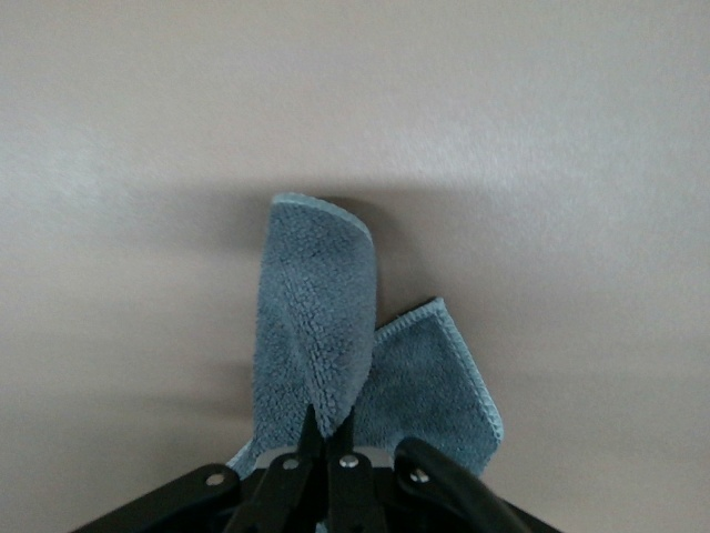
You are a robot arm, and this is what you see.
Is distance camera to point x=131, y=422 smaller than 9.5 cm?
No

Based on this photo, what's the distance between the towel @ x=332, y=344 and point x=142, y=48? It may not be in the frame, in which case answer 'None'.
16.2 cm

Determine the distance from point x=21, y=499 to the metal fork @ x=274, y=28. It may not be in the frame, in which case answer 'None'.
None

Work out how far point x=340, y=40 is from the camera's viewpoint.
18.1 cm

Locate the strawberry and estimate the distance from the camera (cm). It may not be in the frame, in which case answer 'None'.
None

